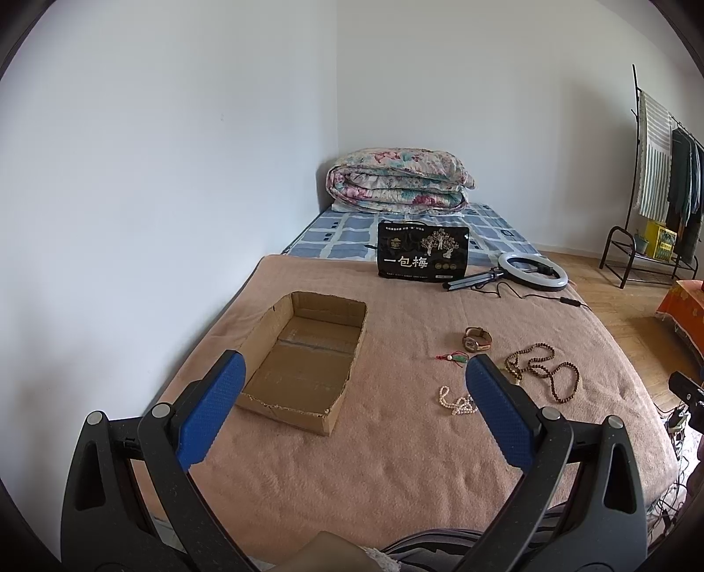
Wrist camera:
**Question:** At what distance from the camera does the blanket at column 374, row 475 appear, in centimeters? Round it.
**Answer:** Around 28 cm.

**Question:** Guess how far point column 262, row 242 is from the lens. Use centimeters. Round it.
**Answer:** Around 79 cm.

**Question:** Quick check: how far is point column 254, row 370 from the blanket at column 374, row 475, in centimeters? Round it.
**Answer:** Around 26 cm.

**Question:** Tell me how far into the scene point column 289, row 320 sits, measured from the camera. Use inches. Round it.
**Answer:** Around 22 in.

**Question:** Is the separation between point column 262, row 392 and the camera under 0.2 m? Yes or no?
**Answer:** No.

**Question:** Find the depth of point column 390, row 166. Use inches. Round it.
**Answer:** Around 47 in.

